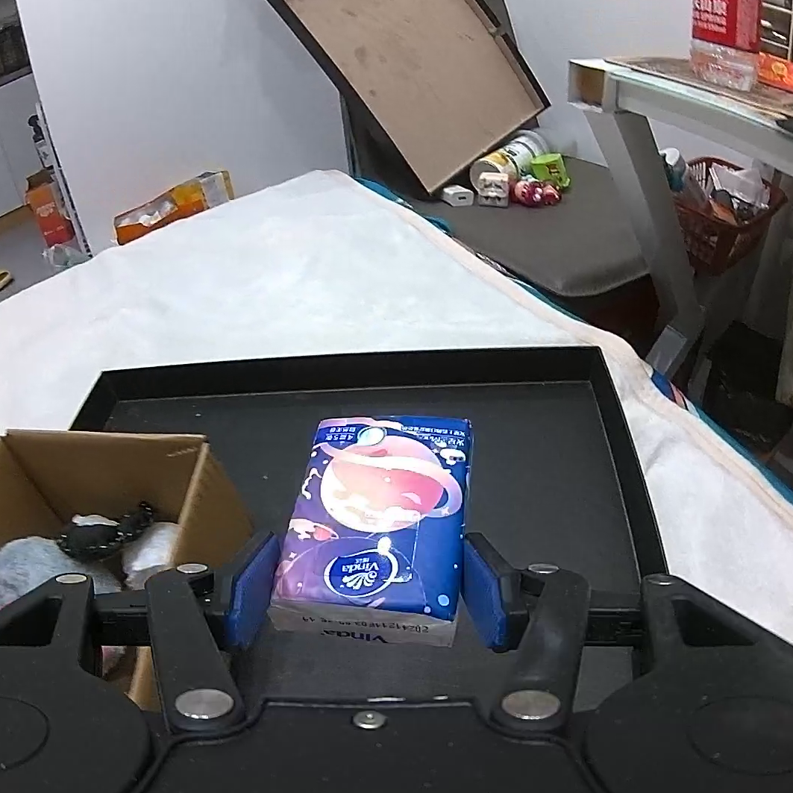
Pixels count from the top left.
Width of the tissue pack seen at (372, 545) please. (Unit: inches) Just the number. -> 1.6
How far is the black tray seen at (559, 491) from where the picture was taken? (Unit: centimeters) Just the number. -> 34.6
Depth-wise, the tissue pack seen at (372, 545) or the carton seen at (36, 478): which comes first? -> tissue pack
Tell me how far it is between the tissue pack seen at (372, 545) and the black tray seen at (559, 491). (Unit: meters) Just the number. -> 0.253
